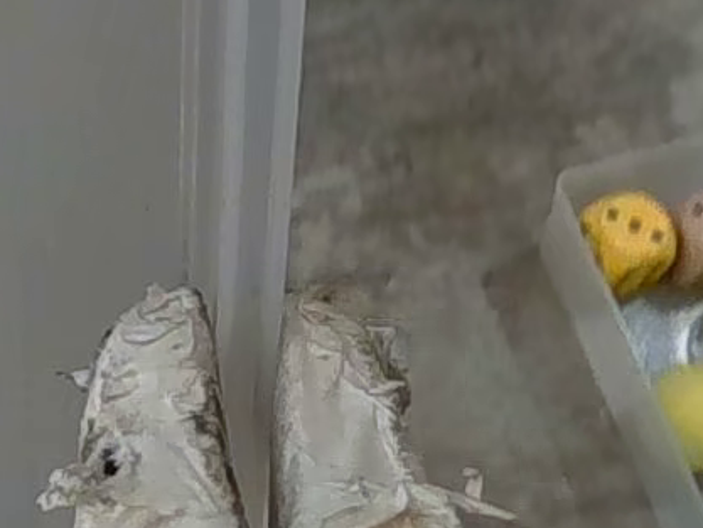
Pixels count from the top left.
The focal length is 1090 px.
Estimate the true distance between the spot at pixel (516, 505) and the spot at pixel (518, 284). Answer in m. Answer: 0.150 metres
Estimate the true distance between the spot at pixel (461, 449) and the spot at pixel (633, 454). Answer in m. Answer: 0.104 metres
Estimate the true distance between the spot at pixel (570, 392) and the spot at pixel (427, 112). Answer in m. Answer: 0.223 metres
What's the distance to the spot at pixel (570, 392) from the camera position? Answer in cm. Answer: 72.3 centimetres
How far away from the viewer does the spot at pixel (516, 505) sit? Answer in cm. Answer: 68.8 centimetres
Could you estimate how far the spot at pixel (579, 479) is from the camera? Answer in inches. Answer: 27.5 inches
